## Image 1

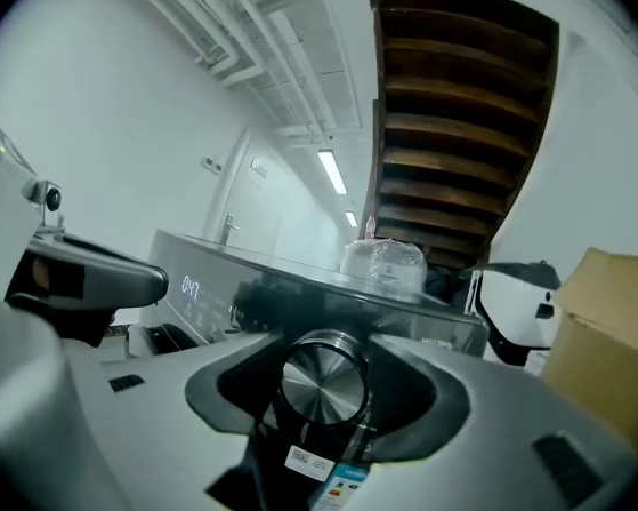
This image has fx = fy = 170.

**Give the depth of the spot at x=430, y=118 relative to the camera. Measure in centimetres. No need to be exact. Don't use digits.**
Eighty-nine centimetres.

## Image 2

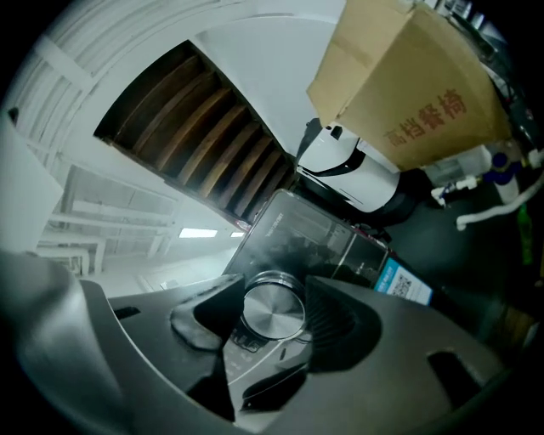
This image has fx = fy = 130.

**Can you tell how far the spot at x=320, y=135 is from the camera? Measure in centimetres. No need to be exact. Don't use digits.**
Eighty-six centimetres.

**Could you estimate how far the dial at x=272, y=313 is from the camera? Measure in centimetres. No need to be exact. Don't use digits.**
Nine centimetres.

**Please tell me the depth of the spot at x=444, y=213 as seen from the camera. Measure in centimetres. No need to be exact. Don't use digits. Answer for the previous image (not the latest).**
One hundred forty-three centimetres.

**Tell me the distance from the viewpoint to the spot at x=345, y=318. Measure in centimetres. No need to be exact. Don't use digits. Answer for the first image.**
Twelve centimetres.

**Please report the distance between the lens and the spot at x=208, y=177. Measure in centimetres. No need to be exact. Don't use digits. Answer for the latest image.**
One hundred thirty-seven centimetres.

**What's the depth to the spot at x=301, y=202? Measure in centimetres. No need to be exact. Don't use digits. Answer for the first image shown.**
Two hundred eighty-three centimetres.

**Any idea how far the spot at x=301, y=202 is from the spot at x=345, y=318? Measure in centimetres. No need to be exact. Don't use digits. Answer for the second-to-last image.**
Two hundred eighty-nine centimetres.

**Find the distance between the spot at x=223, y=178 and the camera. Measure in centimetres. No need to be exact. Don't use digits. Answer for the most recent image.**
One hundred forty-seven centimetres.

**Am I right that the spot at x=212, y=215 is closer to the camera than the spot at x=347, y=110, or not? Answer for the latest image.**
No.

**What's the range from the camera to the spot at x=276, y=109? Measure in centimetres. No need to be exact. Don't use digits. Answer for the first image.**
One hundred sixty-four centimetres.

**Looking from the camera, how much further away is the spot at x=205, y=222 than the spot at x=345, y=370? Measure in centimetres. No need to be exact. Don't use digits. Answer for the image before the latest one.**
One hundred thirty centimetres.

